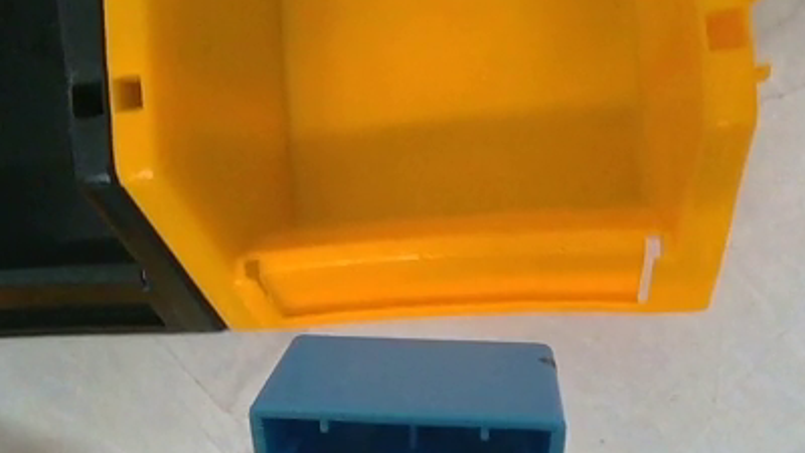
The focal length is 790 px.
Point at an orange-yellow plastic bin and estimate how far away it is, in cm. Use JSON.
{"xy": [431, 59], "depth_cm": 22.3}
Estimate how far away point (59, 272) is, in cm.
20.4
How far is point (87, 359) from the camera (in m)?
0.252
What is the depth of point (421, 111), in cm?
22.4
